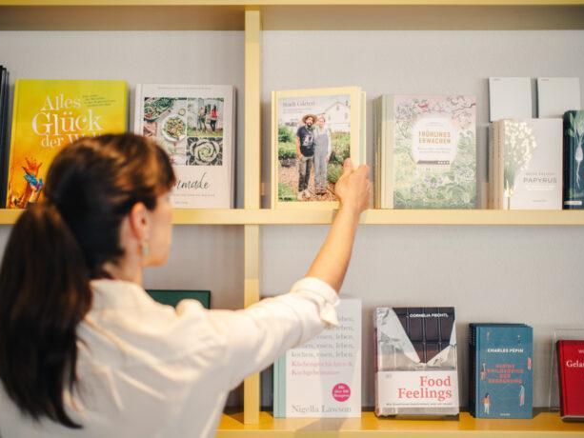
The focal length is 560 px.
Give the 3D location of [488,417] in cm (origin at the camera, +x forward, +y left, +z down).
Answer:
(151, -53, 53)

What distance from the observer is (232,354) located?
0.98 metres

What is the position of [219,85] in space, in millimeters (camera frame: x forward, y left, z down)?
(1595, 207, -382)

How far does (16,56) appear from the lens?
168 cm

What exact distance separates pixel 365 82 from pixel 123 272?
1002 millimetres

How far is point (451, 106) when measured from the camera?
4.96 ft

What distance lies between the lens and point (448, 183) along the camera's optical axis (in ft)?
4.92

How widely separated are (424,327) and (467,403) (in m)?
0.33

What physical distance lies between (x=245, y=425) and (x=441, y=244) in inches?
30.0

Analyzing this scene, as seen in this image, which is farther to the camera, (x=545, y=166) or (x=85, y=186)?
(x=545, y=166)

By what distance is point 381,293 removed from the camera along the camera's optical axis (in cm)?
167

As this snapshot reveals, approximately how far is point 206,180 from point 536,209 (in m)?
0.88

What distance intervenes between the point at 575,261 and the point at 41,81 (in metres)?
1.64

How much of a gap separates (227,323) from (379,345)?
0.64 m

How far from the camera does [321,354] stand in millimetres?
1505

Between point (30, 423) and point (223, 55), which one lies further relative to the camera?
point (223, 55)

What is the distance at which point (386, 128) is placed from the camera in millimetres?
1502

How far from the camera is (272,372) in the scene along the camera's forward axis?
5.13 ft

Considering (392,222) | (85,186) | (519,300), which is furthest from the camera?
(519,300)

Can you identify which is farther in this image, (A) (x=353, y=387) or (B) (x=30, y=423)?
(A) (x=353, y=387)

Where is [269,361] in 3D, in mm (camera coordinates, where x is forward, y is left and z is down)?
(1052, 43, 268)

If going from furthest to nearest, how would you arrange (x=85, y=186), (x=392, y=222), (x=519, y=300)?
(x=519, y=300) → (x=392, y=222) → (x=85, y=186)

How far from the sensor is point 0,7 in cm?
147
